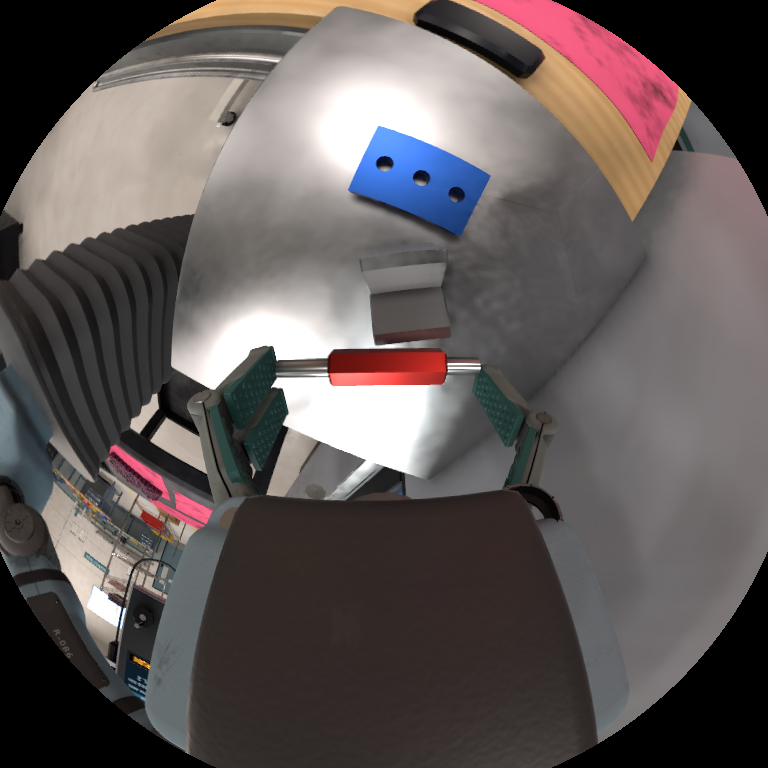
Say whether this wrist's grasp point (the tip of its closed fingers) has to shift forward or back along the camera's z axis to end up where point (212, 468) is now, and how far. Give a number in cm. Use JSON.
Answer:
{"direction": "back", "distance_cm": 7.7}

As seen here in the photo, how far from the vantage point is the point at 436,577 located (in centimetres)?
1.5

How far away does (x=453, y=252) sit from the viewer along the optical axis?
144 millimetres

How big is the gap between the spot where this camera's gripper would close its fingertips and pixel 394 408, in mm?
94

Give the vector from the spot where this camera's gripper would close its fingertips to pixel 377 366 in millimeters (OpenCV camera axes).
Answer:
(0, -9, -11)

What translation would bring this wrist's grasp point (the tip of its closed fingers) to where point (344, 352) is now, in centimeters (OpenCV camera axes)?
(-1.7, -1.6, -0.8)

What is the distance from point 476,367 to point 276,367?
10.6 centimetres

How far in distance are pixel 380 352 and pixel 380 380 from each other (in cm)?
1.4

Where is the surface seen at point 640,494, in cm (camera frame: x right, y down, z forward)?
(16.2, 7.0, 8.9)

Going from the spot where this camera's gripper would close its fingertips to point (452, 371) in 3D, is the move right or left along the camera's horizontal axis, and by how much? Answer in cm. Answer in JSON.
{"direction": "right", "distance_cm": 3.9}

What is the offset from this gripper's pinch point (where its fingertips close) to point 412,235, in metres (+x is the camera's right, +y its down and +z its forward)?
(0.021, -0.093, 0.006)

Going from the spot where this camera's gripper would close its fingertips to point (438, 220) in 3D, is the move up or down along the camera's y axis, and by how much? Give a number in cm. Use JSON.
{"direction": "up", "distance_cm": 9.3}

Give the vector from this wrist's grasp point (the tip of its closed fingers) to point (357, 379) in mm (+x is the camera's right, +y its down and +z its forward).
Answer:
(-10, -2, -8)

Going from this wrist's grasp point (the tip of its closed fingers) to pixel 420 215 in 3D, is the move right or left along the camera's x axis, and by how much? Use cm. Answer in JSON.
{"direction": "right", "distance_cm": 2.4}

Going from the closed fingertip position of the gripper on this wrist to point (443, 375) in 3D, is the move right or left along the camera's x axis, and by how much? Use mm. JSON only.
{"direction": "right", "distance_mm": 33}

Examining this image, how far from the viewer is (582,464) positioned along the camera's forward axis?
0.462 feet

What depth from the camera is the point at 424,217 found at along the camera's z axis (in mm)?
120

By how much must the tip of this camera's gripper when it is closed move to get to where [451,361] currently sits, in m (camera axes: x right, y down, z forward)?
(0.038, -0.012, -0.005)

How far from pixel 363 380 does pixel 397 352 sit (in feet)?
0.072

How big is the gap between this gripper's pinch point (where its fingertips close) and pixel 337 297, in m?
0.073
